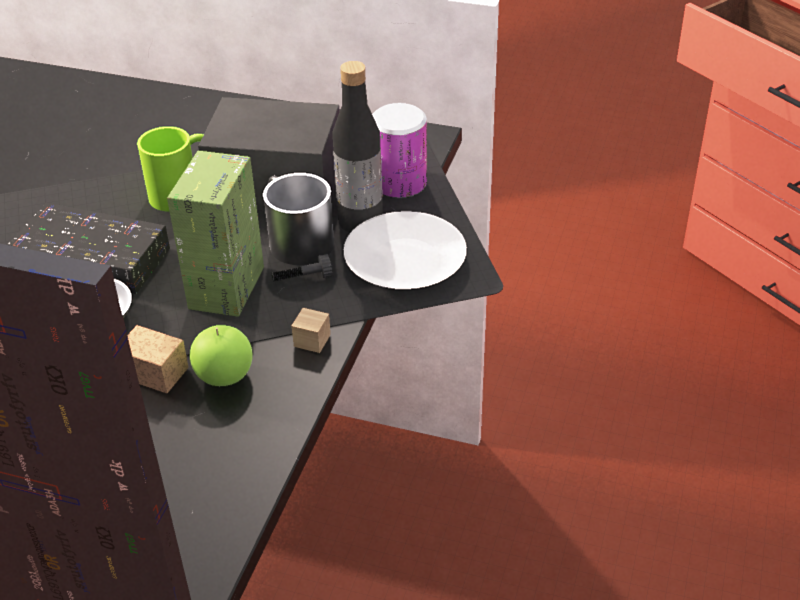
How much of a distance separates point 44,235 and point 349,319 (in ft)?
1.345

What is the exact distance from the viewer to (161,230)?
57.54 inches

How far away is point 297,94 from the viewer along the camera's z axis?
1941mm

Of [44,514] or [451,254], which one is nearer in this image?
[44,514]

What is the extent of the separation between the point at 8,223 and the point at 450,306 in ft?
2.872

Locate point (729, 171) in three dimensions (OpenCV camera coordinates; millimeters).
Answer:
(747, -291, 2606)

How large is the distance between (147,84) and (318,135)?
0.435m

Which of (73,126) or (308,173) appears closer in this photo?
(308,173)

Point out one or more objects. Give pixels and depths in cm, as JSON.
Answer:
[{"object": "mug", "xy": [164, 161], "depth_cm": 150.2}, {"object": "bolt", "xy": [307, 269], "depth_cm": 143.0}]

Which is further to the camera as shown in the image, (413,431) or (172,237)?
(413,431)

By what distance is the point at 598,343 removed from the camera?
2601 millimetres

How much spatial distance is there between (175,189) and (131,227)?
0.187 meters

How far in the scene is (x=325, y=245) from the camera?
1465mm

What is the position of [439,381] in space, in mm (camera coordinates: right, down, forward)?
(79, 162, 2291)

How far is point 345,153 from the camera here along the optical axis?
1.431m

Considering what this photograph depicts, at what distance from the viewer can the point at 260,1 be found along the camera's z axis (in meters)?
1.844

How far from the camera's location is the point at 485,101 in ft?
6.029

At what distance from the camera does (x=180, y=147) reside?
61.44 inches
